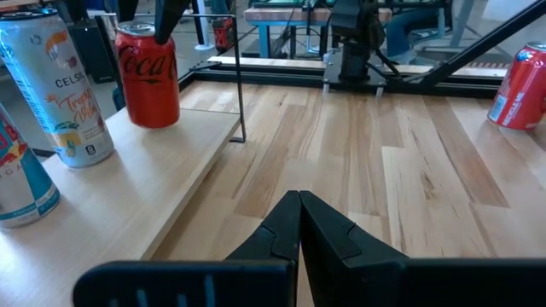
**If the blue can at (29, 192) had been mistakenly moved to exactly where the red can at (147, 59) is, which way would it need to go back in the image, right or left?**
left

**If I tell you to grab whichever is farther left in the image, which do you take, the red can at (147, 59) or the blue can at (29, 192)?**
the blue can

